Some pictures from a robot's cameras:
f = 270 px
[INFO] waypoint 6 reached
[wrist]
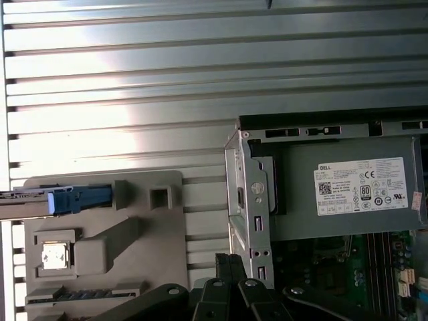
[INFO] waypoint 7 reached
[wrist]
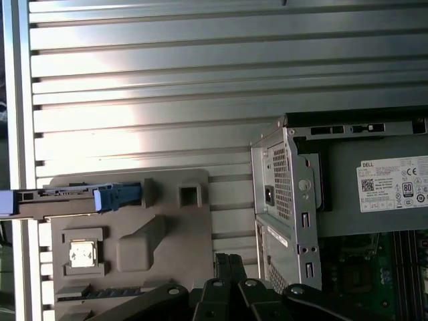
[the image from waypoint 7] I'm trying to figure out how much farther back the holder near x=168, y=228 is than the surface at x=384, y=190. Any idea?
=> Depth difference is 5.7 inches.
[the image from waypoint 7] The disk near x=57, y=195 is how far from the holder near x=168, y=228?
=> Approximately 6.8 inches.
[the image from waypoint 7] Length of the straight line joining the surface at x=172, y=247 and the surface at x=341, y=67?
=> Straight line: 14.0 inches.
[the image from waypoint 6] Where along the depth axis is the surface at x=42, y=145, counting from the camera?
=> The camera is 14.6 inches from the surface at x=42, y=145.
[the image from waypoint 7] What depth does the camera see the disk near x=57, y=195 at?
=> It's about 8.5 inches away.
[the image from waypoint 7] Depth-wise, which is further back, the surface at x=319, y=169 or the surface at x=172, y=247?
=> The surface at x=172, y=247.
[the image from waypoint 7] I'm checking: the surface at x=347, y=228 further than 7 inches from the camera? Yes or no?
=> yes
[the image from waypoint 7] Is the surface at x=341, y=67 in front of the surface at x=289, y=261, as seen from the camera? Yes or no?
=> no
